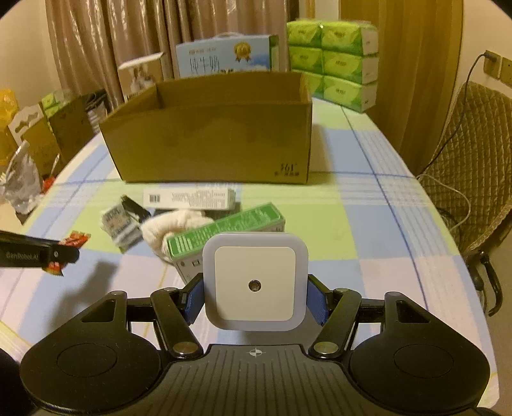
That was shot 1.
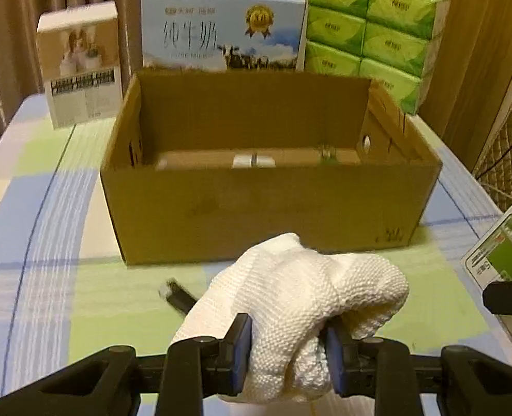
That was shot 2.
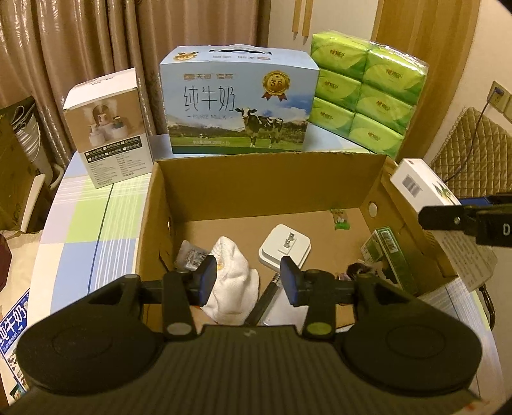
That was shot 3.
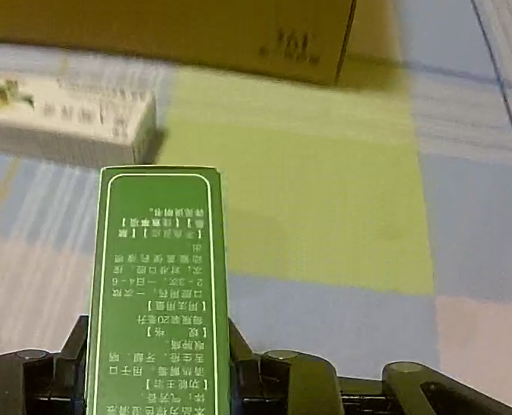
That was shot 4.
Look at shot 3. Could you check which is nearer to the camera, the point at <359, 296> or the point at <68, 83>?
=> the point at <359, 296>
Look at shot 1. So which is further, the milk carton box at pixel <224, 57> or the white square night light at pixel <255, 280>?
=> the milk carton box
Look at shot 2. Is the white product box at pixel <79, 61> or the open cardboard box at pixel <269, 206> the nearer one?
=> the open cardboard box
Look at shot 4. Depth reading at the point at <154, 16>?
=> 12.6 inches
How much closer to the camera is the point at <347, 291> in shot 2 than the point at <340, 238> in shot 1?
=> 5.8 inches
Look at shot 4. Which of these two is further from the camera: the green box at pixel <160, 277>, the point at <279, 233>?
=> the point at <279, 233>
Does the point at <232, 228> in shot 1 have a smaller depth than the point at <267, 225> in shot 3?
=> yep
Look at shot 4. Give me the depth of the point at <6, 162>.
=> 11.4 inches
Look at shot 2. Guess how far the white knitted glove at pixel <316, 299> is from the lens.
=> 5.2 inches
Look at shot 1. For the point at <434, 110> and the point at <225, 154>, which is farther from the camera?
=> the point at <434, 110>
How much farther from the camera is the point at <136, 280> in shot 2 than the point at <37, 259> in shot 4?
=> 5.6 inches
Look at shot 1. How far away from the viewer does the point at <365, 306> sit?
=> 3.3 inches
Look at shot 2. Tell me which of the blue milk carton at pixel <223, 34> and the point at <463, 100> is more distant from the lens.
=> the point at <463, 100>
